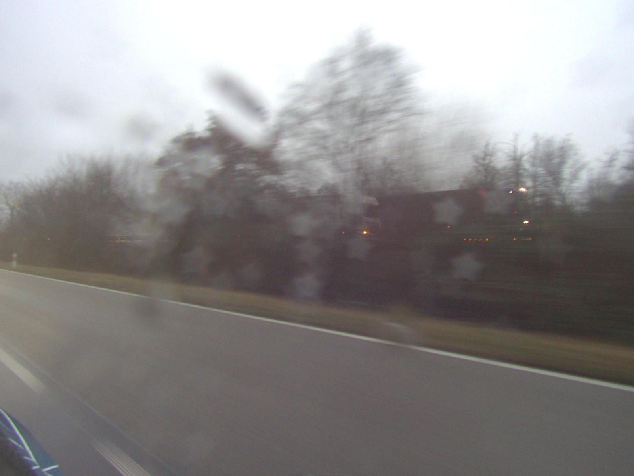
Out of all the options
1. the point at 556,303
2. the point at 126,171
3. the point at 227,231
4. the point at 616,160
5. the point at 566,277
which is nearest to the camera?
the point at 556,303

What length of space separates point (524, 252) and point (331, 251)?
6.64m

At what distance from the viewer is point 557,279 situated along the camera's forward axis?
26.0 ft

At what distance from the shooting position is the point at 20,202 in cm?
4245

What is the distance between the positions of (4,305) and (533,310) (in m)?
12.8

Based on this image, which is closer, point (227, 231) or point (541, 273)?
point (541, 273)

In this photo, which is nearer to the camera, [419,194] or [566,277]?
[566,277]

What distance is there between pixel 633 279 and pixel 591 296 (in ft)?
2.31

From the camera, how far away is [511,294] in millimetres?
8342

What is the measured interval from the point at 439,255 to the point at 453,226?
0.81 m

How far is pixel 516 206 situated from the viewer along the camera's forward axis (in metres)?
10.2

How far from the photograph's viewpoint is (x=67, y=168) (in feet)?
108

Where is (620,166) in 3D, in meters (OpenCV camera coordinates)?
(15.50, -3.54, 19.58)

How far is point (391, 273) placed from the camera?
36.1 ft

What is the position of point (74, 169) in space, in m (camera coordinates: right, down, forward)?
(-18.83, -5.17, 31.52)

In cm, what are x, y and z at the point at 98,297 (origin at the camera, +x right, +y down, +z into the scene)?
(-619, 164, 1146)

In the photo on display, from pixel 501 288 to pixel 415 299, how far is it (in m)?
2.40

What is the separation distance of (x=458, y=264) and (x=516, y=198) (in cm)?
333

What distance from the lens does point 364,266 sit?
1134 centimetres

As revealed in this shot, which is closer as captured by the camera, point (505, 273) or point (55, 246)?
point (505, 273)

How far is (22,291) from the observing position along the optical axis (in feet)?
44.5

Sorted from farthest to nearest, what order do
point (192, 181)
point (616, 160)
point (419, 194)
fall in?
point (192, 181) → point (616, 160) → point (419, 194)

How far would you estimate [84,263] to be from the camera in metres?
29.1
